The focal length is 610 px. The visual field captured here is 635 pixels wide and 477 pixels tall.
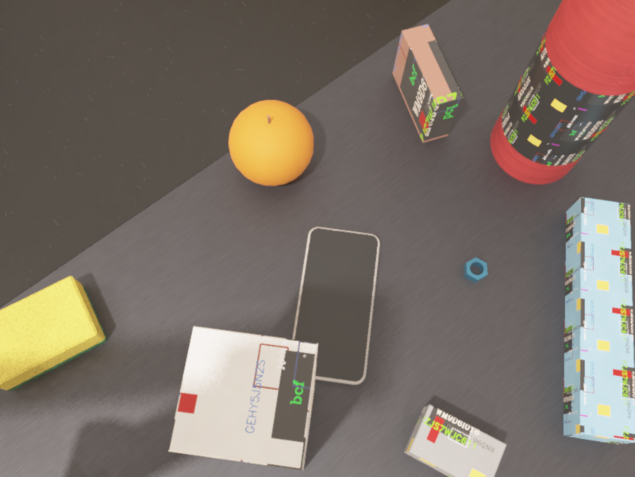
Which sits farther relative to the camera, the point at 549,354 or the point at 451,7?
the point at 451,7

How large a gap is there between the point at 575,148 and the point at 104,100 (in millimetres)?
1440

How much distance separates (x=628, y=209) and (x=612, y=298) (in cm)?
8.9

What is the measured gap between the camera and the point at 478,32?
678mm

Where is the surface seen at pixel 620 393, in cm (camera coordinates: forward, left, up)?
(50.7, -25.0, -12.7)

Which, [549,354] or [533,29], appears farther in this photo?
[533,29]

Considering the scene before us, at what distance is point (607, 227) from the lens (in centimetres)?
55.9

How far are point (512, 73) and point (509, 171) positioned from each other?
0.396ft

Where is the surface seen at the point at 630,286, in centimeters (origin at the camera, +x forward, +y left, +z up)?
(53.9, -27.5, -4.2)

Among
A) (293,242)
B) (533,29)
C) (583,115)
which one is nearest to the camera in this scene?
(583,115)

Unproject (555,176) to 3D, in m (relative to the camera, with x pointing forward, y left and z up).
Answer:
(0.599, -0.232, 0.061)

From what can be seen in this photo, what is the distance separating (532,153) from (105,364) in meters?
0.431

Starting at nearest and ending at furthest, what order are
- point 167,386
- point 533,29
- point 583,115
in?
point 583,115
point 167,386
point 533,29

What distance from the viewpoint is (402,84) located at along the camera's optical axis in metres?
0.637

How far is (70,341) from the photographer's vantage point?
1.703 feet

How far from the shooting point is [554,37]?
0.466 meters

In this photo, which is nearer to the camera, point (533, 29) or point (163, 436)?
point (163, 436)

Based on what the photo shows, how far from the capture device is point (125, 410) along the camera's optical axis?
531 millimetres

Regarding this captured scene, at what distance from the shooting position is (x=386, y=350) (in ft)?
1.812

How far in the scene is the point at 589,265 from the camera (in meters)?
0.546

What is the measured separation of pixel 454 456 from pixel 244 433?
23.6cm

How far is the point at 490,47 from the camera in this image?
671 mm

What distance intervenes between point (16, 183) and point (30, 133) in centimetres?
14.9
